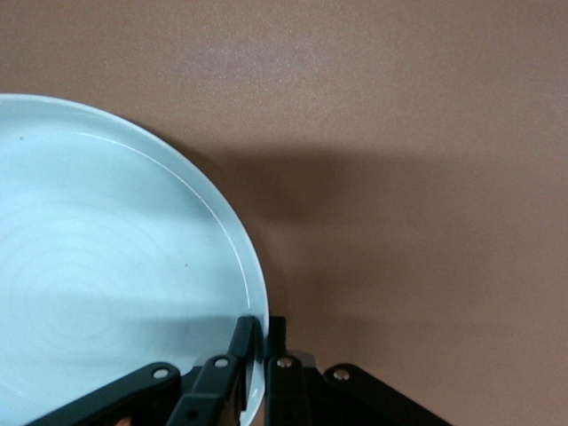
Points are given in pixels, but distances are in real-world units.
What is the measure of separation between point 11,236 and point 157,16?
0.111m

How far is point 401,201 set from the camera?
14.8cm

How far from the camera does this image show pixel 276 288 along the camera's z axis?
0.157 metres

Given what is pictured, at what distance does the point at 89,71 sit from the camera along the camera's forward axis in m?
0.133

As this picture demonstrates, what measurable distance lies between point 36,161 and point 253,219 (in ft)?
0.298

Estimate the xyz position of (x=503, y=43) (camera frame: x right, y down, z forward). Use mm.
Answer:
(85, -67, 133)

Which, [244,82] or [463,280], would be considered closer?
[244,82]

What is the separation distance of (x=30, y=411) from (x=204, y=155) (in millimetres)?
148

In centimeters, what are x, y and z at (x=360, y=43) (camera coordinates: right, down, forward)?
(2.9, -6.7, 13.2)

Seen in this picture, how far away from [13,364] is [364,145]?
18.8 cm

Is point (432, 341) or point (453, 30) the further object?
point (432, 341)

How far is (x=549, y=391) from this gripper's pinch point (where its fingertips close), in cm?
14.9

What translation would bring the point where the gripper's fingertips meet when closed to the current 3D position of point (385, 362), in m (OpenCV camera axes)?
(0.060, 0.013, 0.004)

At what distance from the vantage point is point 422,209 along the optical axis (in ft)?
0.490

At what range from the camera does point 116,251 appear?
151 mm

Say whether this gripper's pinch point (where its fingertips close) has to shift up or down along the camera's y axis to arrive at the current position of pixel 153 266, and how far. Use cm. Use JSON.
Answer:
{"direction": "up", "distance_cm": 3.6}

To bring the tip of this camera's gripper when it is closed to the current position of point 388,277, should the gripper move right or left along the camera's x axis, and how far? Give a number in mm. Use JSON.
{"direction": "right", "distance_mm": 58}

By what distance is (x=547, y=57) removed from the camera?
0.135 m

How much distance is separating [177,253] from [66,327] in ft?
0.210

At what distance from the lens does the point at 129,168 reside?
14.1 centimetres

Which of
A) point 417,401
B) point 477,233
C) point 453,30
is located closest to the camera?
point 453,30

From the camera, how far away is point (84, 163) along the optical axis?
14.0cm

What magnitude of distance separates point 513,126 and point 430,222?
0.051 m

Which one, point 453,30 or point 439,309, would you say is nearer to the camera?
point 453,30

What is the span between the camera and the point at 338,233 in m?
0.151

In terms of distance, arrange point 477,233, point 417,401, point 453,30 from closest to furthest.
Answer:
point 453,30, point 477,233, point 417,401

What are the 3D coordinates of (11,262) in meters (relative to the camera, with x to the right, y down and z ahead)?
(-0.121, 0.021, 0.150)
